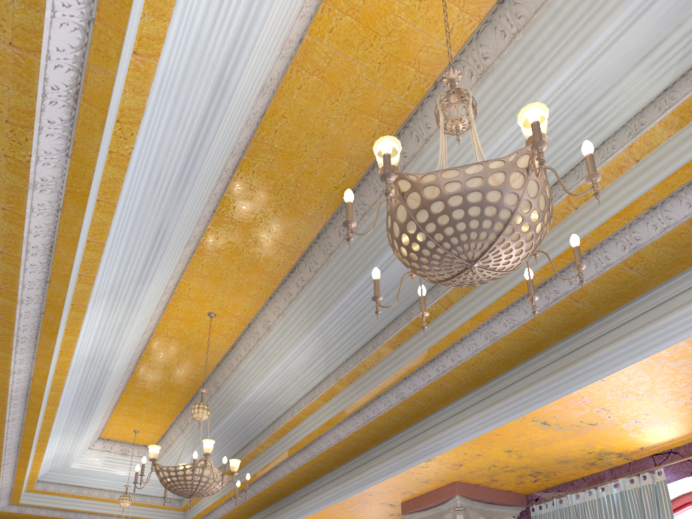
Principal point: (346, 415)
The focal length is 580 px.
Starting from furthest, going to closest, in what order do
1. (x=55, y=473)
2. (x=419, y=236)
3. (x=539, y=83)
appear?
(x=55, y=473) → (x=539, y=83) → (x=419, y=236)

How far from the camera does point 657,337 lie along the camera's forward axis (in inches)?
146

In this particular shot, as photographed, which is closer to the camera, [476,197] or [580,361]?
[476,197]

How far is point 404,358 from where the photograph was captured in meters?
5.26

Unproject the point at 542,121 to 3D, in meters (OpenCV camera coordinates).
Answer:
(0.73, -1.10, 2.16)

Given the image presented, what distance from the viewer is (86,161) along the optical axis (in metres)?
3.15

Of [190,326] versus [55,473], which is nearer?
[190,326]

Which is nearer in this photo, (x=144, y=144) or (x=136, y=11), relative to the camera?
(x=136, y=11)

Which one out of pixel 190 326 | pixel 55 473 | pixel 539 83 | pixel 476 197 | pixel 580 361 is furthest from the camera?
pixel 55 473

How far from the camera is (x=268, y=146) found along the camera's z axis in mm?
4326

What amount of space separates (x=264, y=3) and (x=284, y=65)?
0.75m

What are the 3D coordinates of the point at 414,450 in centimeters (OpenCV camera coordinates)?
(68, 35, 576)

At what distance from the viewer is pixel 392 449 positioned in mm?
6554

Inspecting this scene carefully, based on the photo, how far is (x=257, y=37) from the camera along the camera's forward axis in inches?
122

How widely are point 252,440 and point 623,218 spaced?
556cm

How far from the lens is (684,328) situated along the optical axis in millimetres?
3579

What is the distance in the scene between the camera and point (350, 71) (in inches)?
149

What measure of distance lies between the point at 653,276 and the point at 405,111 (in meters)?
2.05

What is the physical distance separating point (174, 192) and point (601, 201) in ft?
9.38

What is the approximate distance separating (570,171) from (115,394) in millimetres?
6310

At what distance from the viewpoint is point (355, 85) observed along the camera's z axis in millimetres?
3872

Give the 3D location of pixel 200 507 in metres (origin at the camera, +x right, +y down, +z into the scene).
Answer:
(-2.56, 1.62, 10.18)

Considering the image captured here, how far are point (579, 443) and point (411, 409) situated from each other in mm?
1626
